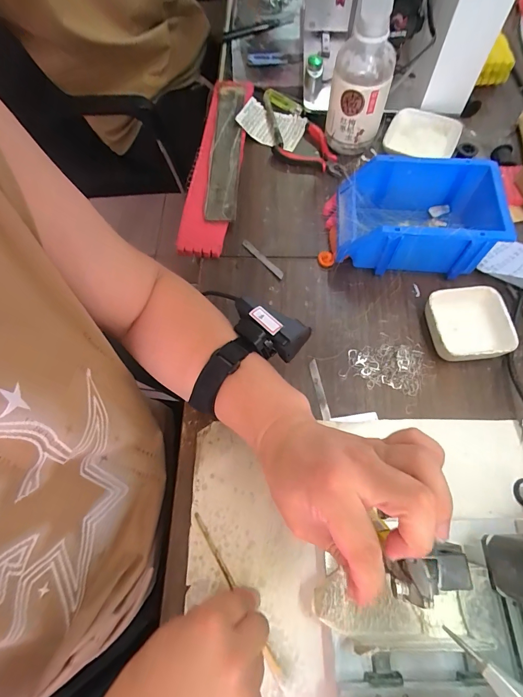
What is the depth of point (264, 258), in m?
0.47
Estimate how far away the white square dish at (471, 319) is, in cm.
41.7
